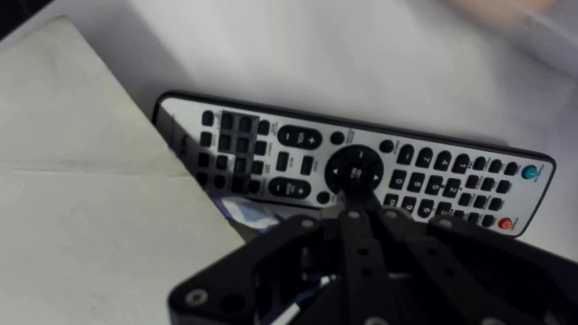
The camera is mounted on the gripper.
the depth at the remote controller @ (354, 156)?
About 17.1 centimeters.
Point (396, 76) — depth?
About 17.9 centimeters.
